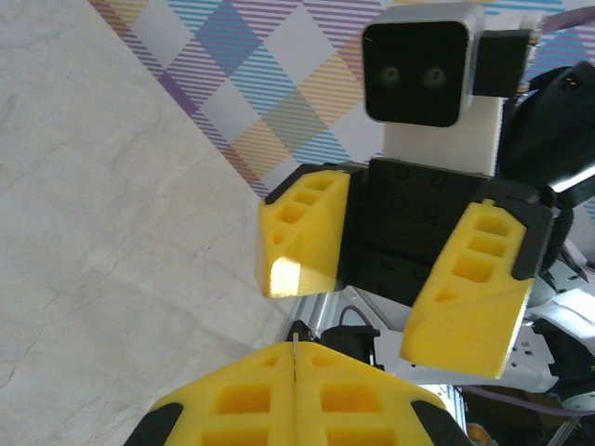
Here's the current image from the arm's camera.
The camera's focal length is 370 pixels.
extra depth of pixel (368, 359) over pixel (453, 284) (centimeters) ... 33
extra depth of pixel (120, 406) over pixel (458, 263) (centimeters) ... 24
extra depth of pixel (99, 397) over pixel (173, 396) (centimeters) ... 27
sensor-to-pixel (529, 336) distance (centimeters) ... 40
